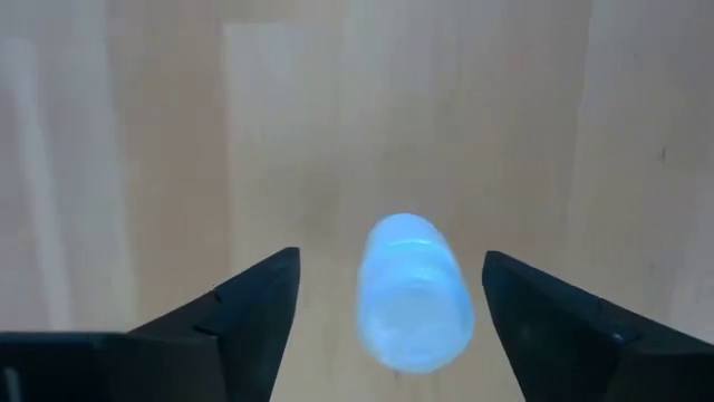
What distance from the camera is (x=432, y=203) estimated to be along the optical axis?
150mm

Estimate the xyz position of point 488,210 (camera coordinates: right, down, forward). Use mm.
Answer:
(53, 2, 149)

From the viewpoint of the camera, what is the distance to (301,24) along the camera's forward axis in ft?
0.459

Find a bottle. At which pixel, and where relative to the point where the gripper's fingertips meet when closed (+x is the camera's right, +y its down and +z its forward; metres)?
(413, 293), offset (0.003, 0.003, -0.019)

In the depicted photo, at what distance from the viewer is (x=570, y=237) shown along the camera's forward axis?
148 millimetres

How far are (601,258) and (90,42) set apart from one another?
0.752ft

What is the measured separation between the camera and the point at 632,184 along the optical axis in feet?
0.468

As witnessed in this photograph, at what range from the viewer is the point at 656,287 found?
150 mm

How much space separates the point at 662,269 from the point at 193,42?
8.39 inches

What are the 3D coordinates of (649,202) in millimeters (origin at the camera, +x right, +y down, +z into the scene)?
(116, -1, 143)

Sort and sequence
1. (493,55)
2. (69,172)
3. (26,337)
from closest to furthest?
1. (26,337)
2. (493,55)
3. (69,172)

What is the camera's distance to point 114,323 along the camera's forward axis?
0.559 feet

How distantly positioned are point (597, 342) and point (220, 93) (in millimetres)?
147

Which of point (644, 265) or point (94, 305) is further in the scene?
point (94, 305)

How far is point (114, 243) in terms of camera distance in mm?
163

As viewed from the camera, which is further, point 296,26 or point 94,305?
point 94,305

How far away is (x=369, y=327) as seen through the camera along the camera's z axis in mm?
93

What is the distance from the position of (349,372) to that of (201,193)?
10.5 centimetres
